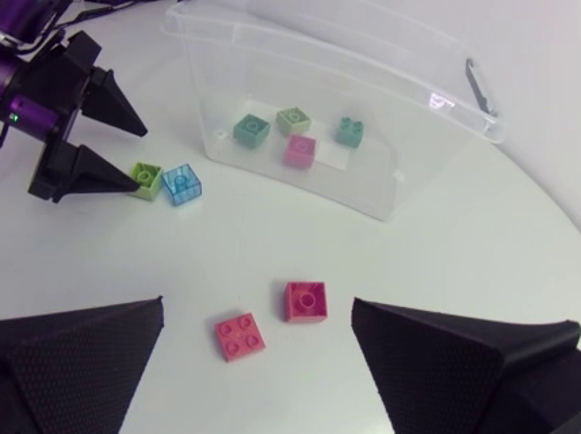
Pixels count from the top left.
**Not the length, the width: how wide is the pink brick at pixel (239,335)? (Unit: cm)**
3.2

**Guess how far the pink brick at pixel (239,335) is from the lens. (Unit: cm)**
23.0

**What's the depth of the container at pixel (332,58) in this frame? (Unit: cm)**
17.7

